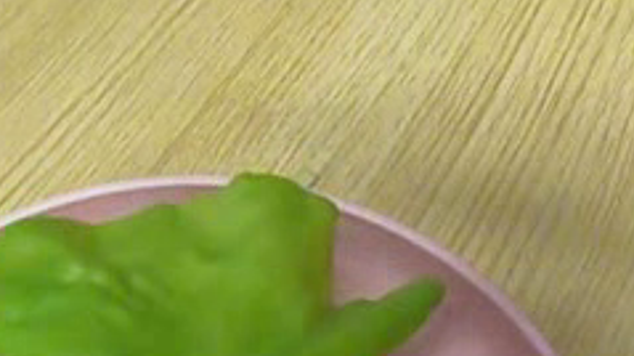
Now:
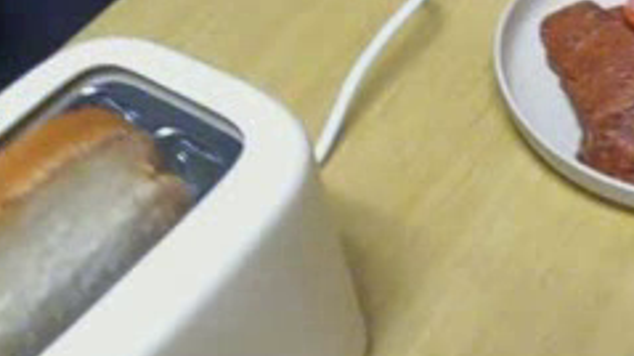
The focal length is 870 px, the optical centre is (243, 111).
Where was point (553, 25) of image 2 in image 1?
out of view
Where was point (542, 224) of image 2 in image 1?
out of view
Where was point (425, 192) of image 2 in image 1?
out of view
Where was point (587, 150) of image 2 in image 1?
out of view
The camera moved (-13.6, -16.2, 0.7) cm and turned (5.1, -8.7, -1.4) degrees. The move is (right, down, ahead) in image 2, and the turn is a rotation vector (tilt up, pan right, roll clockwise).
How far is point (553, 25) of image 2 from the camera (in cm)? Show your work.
In image 1: out of view, so can't triangulate
Depth by eye ~ 48.2 cm
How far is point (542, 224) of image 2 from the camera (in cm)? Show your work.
In image 1: out of view, so can't triangulate
Depth by eye ~ 40.6 cm
